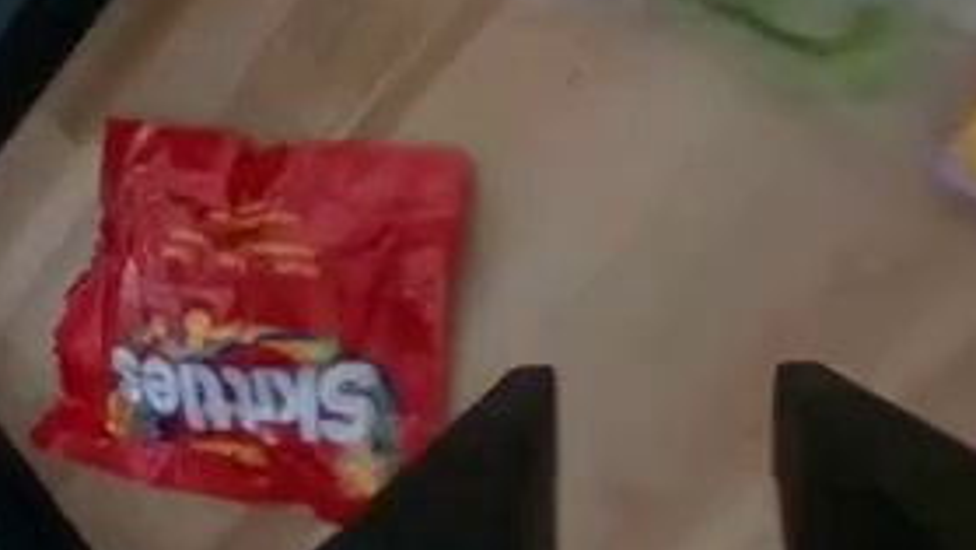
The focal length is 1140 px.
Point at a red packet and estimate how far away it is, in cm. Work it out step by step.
Position in the image: (260, 313)
Edges: (225, 497), (289, 146)
Apparent size = √((289 − 225)² + (497 − 146)²) = 357 px
Actual size ≈ 6.6 cm
Depth = focal length × actual size / apparent size = 1140 × 6.6 / 357 = 21.1 cm
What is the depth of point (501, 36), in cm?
19.6
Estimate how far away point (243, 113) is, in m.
0.215
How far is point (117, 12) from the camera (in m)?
0.227
